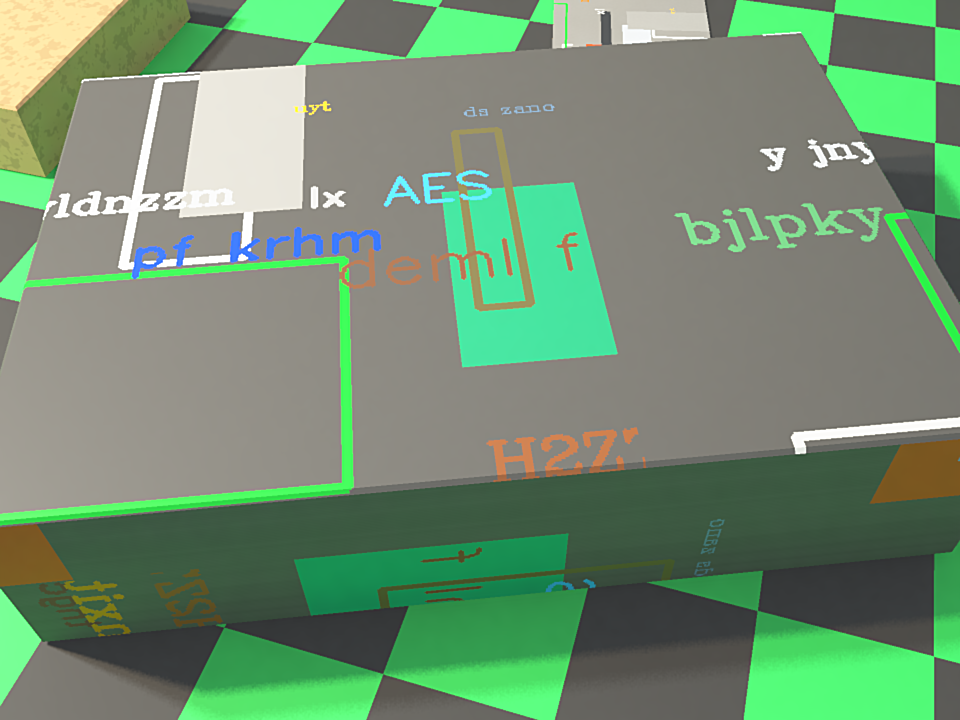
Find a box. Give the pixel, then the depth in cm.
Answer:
(467, 338), 19.1 cm

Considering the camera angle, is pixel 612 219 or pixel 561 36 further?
pixel 561 36

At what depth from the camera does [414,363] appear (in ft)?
0.61

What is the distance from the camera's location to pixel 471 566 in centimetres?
19.2

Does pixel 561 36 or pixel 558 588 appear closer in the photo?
pixel 558 588

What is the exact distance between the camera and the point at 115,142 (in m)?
0.23

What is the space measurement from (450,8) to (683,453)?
0.24 metres

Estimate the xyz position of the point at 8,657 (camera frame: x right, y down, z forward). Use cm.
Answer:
(-9.4, 5.9, 19.6)

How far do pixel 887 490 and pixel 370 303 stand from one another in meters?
0.11

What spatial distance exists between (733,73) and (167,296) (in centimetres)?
14.9

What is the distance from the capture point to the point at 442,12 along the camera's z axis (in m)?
0.35

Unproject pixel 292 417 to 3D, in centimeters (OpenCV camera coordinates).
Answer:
(-3.4, 1.0, 17.9)

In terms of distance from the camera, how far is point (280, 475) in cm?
17.1

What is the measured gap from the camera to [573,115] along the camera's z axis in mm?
238

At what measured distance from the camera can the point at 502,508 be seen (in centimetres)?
17.7

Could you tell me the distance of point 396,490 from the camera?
0.17 m

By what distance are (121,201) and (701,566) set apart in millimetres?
148

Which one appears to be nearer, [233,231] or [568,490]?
[568,490]
